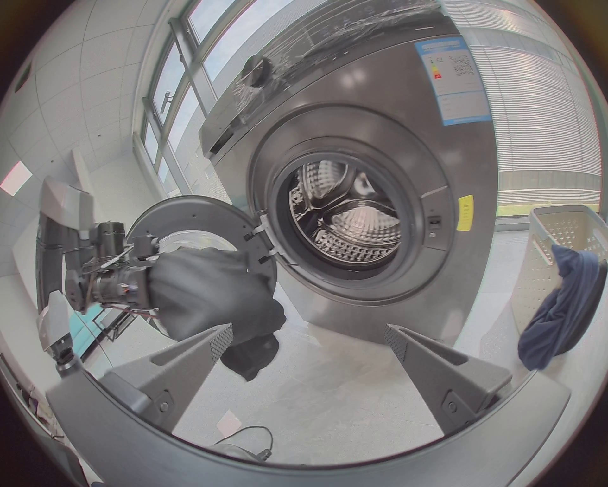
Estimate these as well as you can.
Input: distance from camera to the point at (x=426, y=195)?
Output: ~201 millimeters
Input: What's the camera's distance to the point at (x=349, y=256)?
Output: ~495 millimeters
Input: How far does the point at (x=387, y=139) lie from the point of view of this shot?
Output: ~186 millimeters
